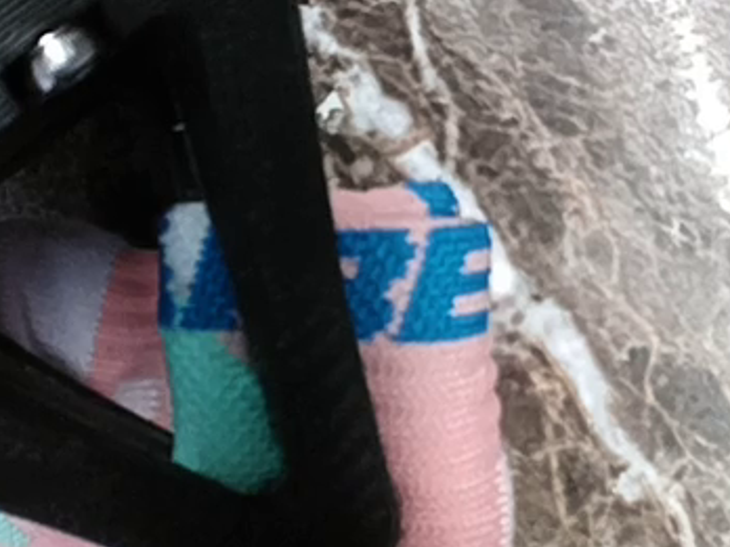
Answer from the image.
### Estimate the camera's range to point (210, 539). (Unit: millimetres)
About 68 mm.

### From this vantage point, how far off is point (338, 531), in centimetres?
About 7.5 cm.

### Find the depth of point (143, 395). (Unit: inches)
About 3.7 in.

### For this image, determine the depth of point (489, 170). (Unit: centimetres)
About 9.5 cm.

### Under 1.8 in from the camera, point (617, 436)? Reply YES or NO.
NO.

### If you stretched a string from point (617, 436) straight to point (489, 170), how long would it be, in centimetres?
About 4.0 cm.

